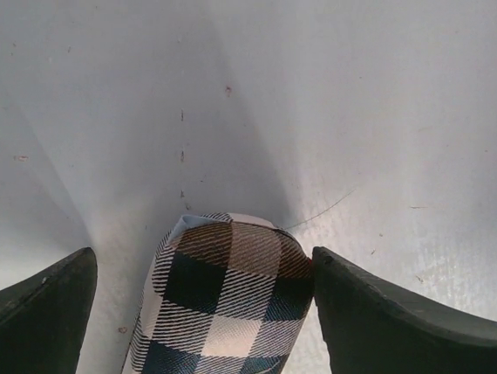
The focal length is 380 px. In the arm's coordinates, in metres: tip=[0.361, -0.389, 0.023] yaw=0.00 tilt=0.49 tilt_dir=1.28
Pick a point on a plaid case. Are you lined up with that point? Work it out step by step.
Plaid case: pixel (228, 281)
Going straight down, the gripper lands at: (202, 255)
Gap right in the image: about 0.004 m
Gap up in the image: about 0.006 m (as if seen from straight overhead; perspective puts the point's pixel below the landing spot)
Image right, in the arm's axes = (cos(yaw), sin(yaw)) = (cos(0.00), sin(0.00)) = (1.000, 0.000)
Image up, in the arm's axes = (-sin(yaw), cos(yaw)) = (0.000, 1.000)
Move = gap right * image right + gap up * image up = 0.004 * (1.000, 0.000) + 0.006 * (0.000, 1.000) = (0.004, 0.006) m
Goal = tip + move = (0.361, -0.389) + (0.004, 0.006) = (0.365, -0.383) m
Length of the move = sqrt(0.004^2 + 0.006^2) = 0.007 m
Lined up (within 0.02 m)? 0.007 < 0.02, so yes
